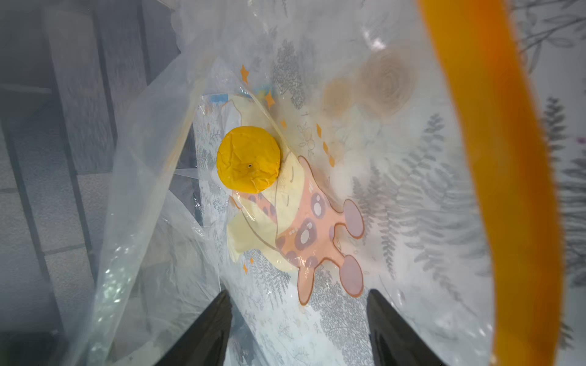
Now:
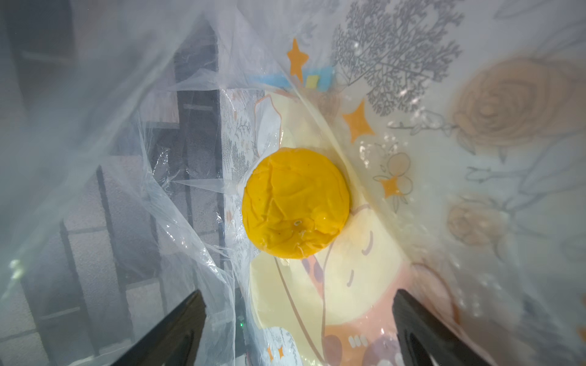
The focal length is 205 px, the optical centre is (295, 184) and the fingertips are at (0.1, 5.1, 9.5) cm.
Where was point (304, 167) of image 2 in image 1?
[250, 133]
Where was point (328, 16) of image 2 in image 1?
[267, 54]
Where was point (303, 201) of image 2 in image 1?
[251, 151]
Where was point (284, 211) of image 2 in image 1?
[240, 158]
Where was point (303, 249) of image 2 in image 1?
[255, 182]
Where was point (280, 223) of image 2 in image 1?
[239, 165]
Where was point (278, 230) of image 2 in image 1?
[238, 169]
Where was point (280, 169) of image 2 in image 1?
[237, 135]
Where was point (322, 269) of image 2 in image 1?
[274, 206]
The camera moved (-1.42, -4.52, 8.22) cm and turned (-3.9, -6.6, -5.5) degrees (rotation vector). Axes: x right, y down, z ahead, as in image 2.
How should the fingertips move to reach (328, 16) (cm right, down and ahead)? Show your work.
In image 1: (267, 54)
Lens distortion: small
Without the rotation = (267, 54) rotated by (3.9, 6.6, 5.5) degrees = (304, 33)
Parallax in x = 304 - 328 = -24 px
Pixels from centre = 304 - 295 = 9 px
Depth = (focal length · move right - pixels from centre · move ahead) / parallax = (205 · (-1.42) - 9 · 8.22) / (-24) = (-291.1 - 73.98) / (-24) = -365.08 / (-24) = 15.2 cm
Right of the camera ≈ 2.4 cm
Down from the camera ≈ -11.7 cm
Offset = (right, down, depth) - fingertips = (2.4, -11.7, 15.2) - (0.1, 5.1, 9.5) = (2.3, -16.8, 5.7) cm
Between the fingers? no
